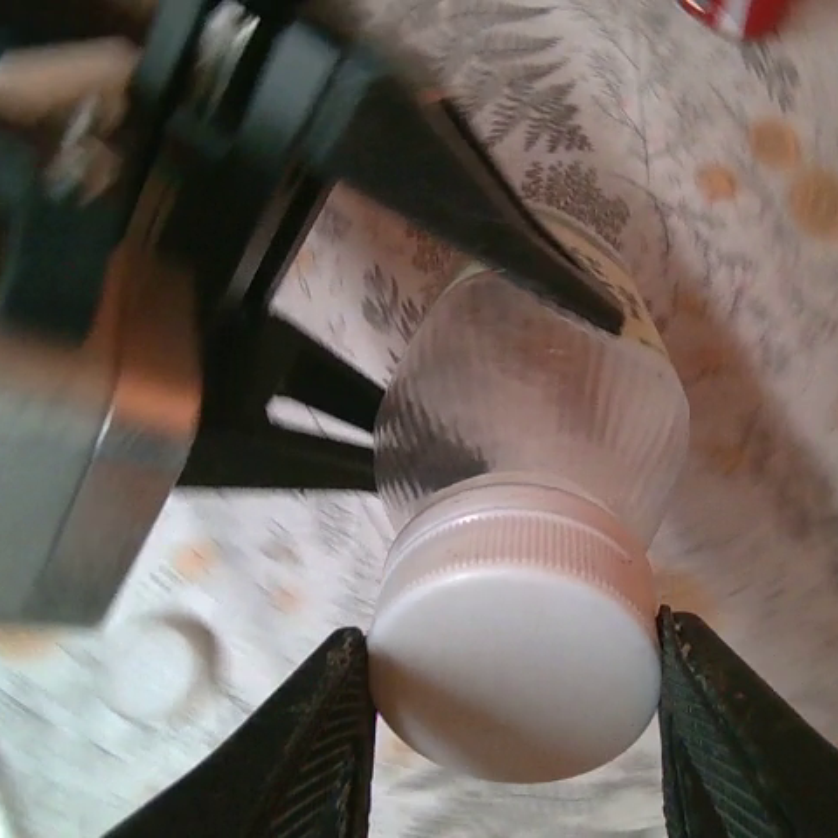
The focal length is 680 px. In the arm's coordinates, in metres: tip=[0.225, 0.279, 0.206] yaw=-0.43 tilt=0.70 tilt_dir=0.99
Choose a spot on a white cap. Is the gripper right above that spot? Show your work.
White cap: at (515, 671)
Where the gripper would land: (510, 653)
Gap right in the picture ≈ -0.001 m
Gap up in the picture ≈ 0.000 m
Picture right, in the arm's axes = (cos(yaw), sin(yaw)) = (cos(-0.43), sin(-0.43)) = (0.909, -0.417)
Picture up, in the arm's axes = (-sin(yaw), cos(yaw)) = (0.417, 0.909)
Move = gap right × picture right + gap up × picture up = -0.001 × (0.909, -0.417) + 0.000 × (0.417, 0.909) = (-0.001, 0.000) m
Target = tip + move = (0.225, 0.279) + (-0.001, 0.000) = (0.224, 0.279) m
Length of the move = √((-0.001)² + 0.000²) = 0.001 m
Lined up (within 0.02 m)? 0.001 < 0.02, so yes
